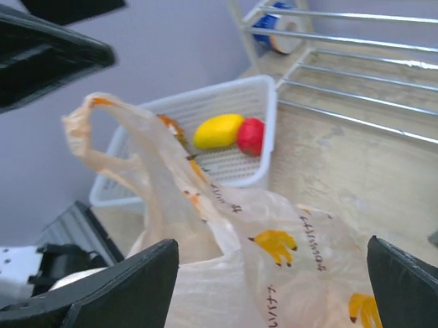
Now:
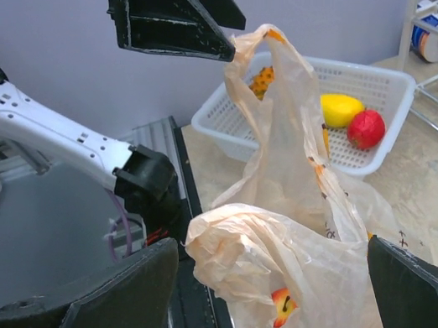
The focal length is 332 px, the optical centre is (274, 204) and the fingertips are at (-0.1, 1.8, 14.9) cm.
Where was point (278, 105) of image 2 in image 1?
[147, 155]
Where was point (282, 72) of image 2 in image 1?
[134, 126]
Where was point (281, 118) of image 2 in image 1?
[156, 165]
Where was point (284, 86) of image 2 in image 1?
[142, 138]
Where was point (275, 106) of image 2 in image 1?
[144, 158]
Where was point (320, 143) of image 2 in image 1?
[190, 174]
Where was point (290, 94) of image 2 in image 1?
[151, 141]
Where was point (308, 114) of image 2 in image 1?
[168, 154]
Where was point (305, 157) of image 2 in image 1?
[182, 192]
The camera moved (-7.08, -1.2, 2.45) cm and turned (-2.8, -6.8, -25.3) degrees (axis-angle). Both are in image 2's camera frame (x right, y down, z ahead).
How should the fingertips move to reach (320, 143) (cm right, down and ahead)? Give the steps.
Same point in image 1: (190, 174)
Lens distortion: small
Without the rotation = (190, 174) rotated by (2.8, 6.8, 25.3) degrees = (253, 135)
Disparity in x = 253 - 320 = -67 px
Pixels from centre = 253 - 274 = -21 px
Depth = (focal length * move right - pixels from centre * move ahead) / disparity = (332 * (-7.08) - (-21) * 2.45) / (-67) = (-2350.56 - (-51.45)) / (-67) = -2299.11 / (-67) = 34.3 cm
Right of the camera = (x - centre x) * depth / focal length = (320 - 274) * 34.3 / 332 = 4.8 cm
Down from the camera = (y - centre y) * depth / focal length = (143 - 204) * 34.3 / 332 = -6.3 cm
From the fingertips = (right, down, depth) - fingertips = (4.8, -6.3, 34.3) - (-0.1, 1.8, 14.9) = (4.9, -8.1, 19.4) cm
Would the fingertips close on that exact spot? no
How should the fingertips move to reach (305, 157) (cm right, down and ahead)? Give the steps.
Same point in image 1: (182, 192)
Lens distortion: small
Without the rotation = (182, 192) rotated by (2.8, 6.8, 25.3) degrees = (239, 148)
Disparity in x = 239 - 305 = -66 px
Pixels from centre = 239 - 274 = -35 px
Depth = (focal length * move right - pixels from centre * move ahead) / disparity = (332 * (-7.08) - (-35) * 2.45) / (-66) = (-2350.56 - (-85.75)) / (-66) = -2264.81 / (-66) = 34.3 cm
Right of the camera = (x - centre x) * depth / focal length = (305 - 274) * 34.3 / 332 = 3.2 cm
Down from the camera = (y - centre y) * depth / focal length = (157 - 204) * 34.3 / 332 = -4.9 cm
From the fingertips = (right, down, depth) - fingertips = (3.2, -4.9, 34.3) - (-0.1, 1.8, 14.9) = (3.3, -6.7, 19.4) cm
Would the fingertips close on that exact spot? no
